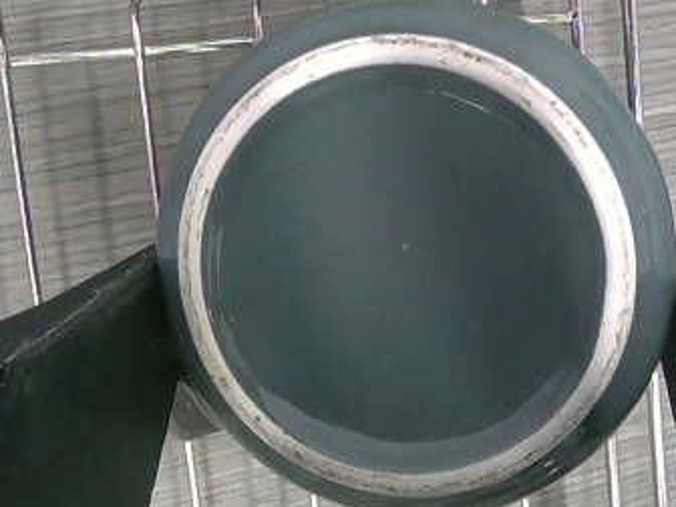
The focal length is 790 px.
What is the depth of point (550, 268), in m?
0.117
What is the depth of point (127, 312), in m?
0.114
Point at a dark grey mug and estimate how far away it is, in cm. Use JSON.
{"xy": [419, 236], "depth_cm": 11.9}
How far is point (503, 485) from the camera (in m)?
0.120
